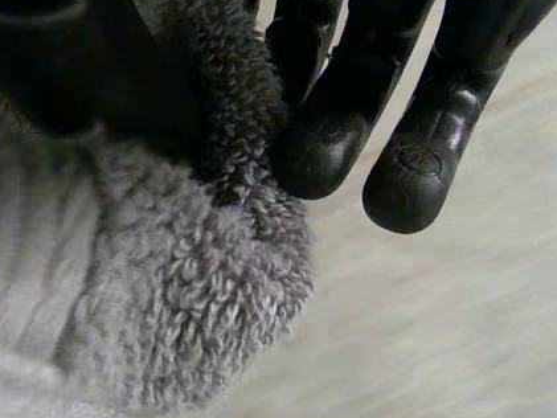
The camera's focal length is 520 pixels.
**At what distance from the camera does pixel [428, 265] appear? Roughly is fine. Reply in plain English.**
Its depth is about 59 centimetres.

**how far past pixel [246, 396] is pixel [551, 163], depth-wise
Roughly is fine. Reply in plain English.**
Roughly 15 centimetres farther from the camera.

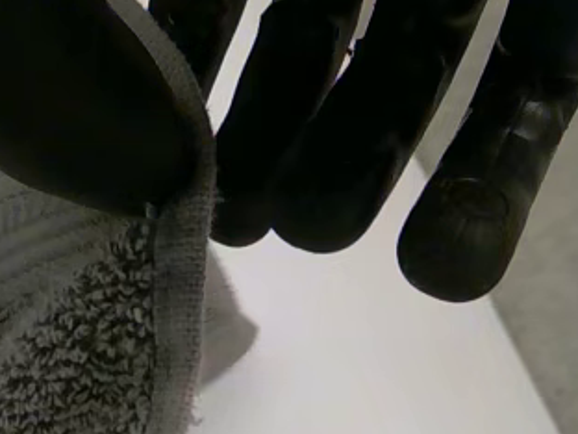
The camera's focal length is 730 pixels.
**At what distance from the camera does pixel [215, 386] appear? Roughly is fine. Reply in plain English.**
Its depth is about 37 centimetres.

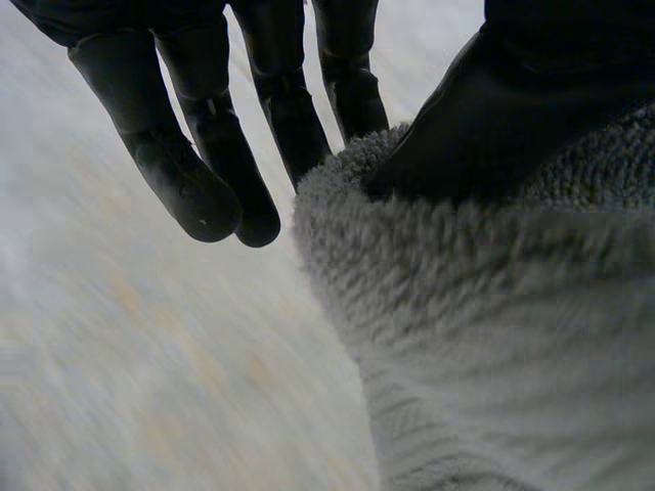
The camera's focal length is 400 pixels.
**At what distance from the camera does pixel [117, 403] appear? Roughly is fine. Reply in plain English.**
Its depth is about 50 centimetres.

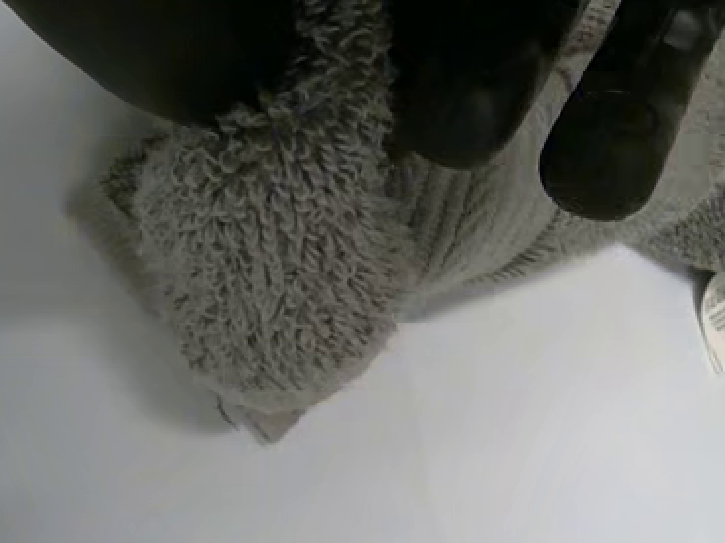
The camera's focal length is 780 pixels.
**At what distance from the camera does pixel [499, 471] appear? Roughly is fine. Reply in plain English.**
Its depth is about 21 centimetres.

